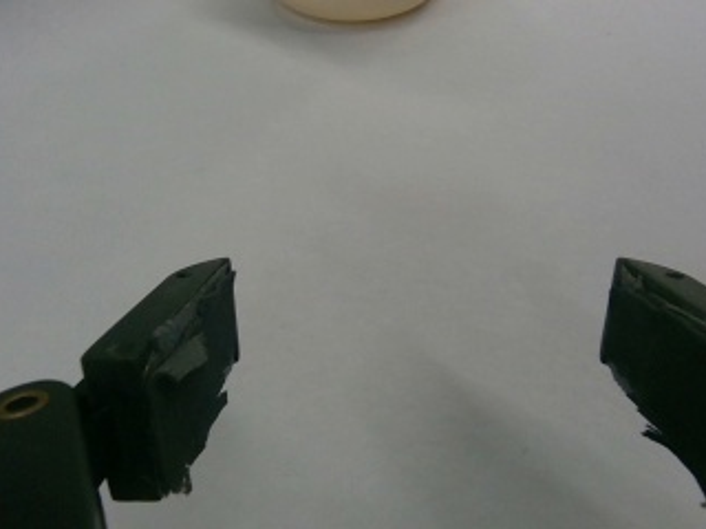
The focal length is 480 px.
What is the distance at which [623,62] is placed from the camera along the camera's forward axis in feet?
0.711

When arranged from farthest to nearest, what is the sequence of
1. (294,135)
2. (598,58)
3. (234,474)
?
1. (598,58)
2. (294,135)
3. (234,474)

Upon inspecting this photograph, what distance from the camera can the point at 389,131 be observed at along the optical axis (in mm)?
196

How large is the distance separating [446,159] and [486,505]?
122mm

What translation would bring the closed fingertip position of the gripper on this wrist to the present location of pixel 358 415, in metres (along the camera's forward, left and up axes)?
(0.022, 0.012, -0.036)

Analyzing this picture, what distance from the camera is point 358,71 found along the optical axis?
0.218 meters

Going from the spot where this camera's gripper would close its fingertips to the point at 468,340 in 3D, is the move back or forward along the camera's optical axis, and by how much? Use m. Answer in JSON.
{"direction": "forward", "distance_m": 0.033}

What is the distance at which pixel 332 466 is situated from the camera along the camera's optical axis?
0.416ft

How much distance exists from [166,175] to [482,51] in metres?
0.153

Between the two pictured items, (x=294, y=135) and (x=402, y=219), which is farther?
(x=294, y=135)

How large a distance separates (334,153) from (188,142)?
5.9 centimetres

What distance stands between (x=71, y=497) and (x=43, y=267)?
139 millimetres

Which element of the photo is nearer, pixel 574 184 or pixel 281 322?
pixel 281 322

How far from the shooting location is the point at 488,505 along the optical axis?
0.120 m

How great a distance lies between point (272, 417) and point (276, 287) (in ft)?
0.138

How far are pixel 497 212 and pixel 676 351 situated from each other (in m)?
0.104

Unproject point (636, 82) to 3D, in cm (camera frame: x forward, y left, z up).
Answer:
(20.8, -12.7, 8.2)

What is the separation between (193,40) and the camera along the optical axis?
0.774 ft

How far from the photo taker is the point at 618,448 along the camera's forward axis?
0.412ft

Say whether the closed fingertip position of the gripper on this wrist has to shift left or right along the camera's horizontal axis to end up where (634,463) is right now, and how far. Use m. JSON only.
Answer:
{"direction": "right", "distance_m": 0.061}

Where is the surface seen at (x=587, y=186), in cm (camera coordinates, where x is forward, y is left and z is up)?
(17.6, -8.9, 3.0)

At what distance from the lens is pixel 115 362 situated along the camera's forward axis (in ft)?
0.216

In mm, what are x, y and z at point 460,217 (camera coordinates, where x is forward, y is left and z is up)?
(170, -38, 17)

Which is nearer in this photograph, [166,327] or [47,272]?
[166,327]

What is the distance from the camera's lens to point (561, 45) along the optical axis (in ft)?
0.740

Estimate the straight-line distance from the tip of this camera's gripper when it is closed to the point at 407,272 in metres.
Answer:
0.047

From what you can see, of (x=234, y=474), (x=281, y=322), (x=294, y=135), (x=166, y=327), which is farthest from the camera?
(x=294, y=135)
